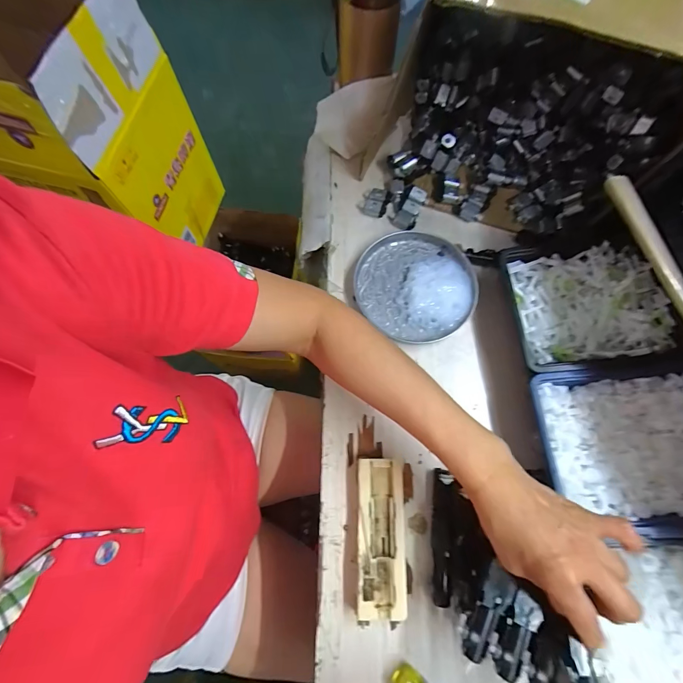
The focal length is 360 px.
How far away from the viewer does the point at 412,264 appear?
45.2 centimetres

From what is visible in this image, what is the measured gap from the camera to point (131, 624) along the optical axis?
9.11 inches

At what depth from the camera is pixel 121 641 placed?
0.225 m

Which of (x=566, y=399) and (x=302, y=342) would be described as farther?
(x=566, y=399)

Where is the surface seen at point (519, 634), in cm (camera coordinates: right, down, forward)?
(13.8, 22.6, 27.9)

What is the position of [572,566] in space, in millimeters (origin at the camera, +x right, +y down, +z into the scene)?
(151, 146, 234)

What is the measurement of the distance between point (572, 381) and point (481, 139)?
344mm

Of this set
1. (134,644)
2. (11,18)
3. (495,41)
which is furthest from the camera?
(11,18)

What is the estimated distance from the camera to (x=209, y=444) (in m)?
0.321

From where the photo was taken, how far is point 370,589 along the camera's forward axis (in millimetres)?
343

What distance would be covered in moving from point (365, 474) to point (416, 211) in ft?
1.089

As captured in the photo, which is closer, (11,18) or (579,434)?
(579,434)

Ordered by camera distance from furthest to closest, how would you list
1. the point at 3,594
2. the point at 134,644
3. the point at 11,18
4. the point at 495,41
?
the point at 11,18 → the point at 495,41 → the point at 134,644 → the point at 3,594

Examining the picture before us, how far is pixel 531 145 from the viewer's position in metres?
0.462

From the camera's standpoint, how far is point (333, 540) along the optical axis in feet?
1.204

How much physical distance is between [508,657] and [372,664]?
0.432 ft

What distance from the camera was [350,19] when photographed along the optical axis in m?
0.402

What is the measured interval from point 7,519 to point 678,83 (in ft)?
2.273

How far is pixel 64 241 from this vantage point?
0.560 ft

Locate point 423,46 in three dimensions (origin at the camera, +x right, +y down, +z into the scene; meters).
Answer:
(0.099, -0.356, 0.419)

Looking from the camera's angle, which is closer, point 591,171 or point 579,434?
point 579,434

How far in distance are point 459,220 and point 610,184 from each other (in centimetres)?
18.3

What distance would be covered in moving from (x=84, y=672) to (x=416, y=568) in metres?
0.269
